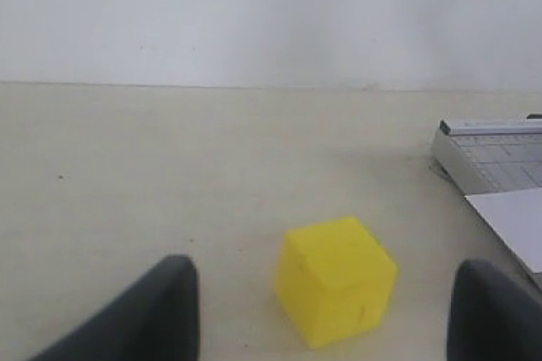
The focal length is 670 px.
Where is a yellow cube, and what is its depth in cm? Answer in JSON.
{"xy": [335, 277], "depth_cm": 45.6}
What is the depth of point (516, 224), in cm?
58.5
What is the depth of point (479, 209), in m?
0.59
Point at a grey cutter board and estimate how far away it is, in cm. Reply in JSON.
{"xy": [488, 156], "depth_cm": 67.8}
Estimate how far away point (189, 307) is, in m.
0.11
